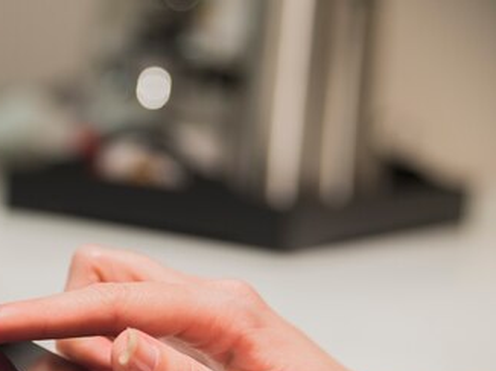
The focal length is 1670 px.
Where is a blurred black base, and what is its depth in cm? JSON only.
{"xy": [233, 207], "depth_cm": 102.9}
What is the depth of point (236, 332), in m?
0.595
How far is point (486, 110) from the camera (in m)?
1.499
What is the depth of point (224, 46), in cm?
122.3
